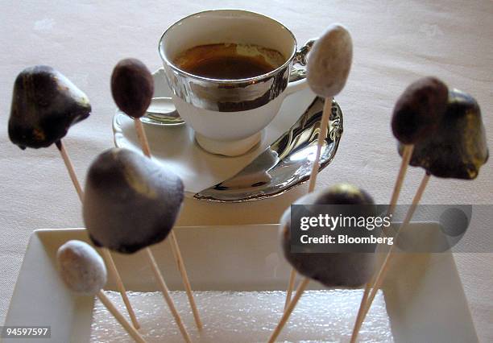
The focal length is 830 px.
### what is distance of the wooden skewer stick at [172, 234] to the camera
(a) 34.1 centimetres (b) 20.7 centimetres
(a)

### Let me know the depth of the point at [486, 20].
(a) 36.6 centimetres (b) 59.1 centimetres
(b)

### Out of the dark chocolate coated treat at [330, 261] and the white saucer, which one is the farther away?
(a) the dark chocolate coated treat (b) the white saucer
(b)

